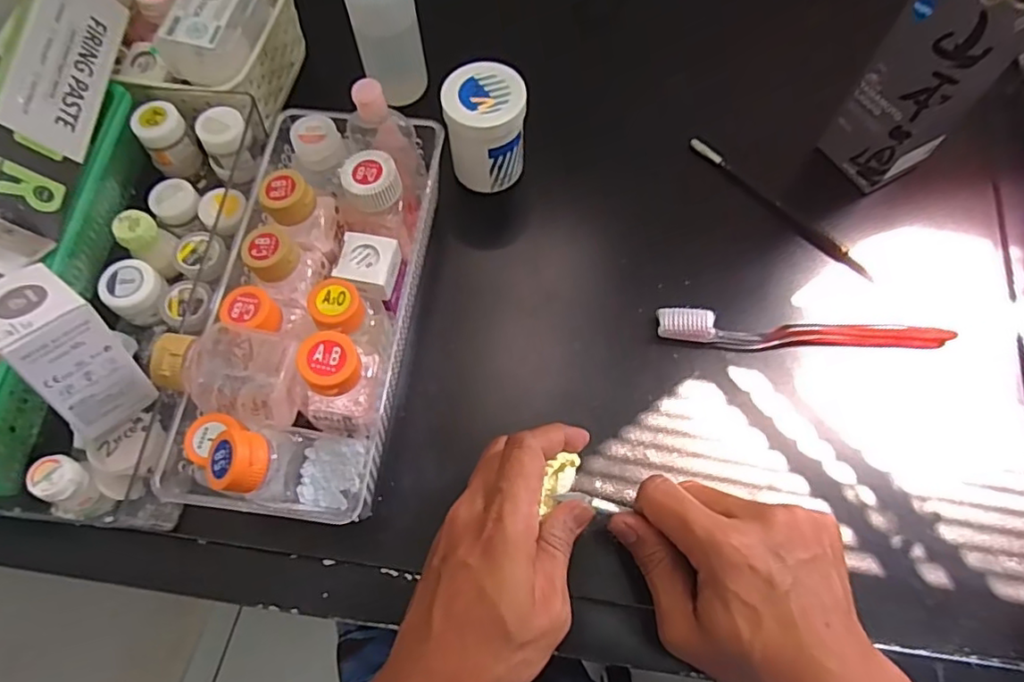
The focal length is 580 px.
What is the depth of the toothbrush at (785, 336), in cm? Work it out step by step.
Opposite edges: (656, 323), (944, 346)
Actual size across the line of sight ≈ 19.4 cm
Size in the image = √((944 − 656)² + (346 − 323)²) = 289 px
Depth = focal length × actual size / size in the image = 580 × 19.4 / 289 = 38.9 cm
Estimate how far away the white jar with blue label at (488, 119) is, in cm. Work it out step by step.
Opposite edges: (483, 60), (483, 194)
Actual size across the line of sight ≈ 9.4 cm
Size in the image = 194 − 60 = 134 px
Depth = focal length × actual size / size in the image = 580 × 9.4 / 134 = 40.7 cm
